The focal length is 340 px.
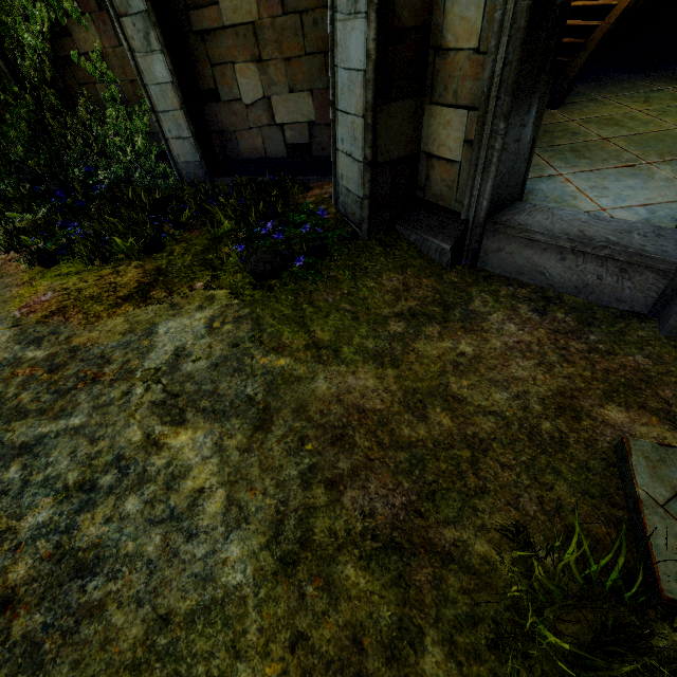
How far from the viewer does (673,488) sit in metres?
1.71

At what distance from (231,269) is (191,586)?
305cm

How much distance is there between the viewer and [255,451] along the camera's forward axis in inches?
96.4

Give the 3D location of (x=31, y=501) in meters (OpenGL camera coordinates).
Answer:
(-2.05, -1.09, -2.26)

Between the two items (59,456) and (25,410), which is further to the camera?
(25,410)

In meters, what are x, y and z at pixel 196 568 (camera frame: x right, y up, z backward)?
(-0.83, -1.33, -1.96)

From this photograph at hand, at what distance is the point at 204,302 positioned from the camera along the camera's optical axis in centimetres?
357

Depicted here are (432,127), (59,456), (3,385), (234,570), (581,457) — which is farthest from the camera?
(432,127)

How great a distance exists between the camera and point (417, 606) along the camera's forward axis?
174cm

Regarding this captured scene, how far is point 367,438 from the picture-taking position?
2.46 metres

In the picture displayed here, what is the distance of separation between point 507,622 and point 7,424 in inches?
147

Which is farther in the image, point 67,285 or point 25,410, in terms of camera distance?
point 67,285

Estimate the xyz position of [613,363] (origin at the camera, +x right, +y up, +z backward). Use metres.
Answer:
(2.19, -0.20, -2.70)

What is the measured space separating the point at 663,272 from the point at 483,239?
4.96 ft

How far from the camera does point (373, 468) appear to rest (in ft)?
7.53

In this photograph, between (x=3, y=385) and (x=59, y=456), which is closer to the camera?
(x=59, y=456)

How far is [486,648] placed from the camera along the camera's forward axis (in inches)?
62.8

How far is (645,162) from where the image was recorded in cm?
463

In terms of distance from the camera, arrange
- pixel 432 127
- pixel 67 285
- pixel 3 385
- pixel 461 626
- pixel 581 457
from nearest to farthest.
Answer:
1. pixel 461 626
2. pixel 581 457
3. pixel 3 385
4. pixel 432 127
5. pixel 67 285

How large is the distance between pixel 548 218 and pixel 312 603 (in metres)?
3.89

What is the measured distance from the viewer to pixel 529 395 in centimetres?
258

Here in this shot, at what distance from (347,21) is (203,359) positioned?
342 centimetres

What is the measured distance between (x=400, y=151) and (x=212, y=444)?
3.51 m
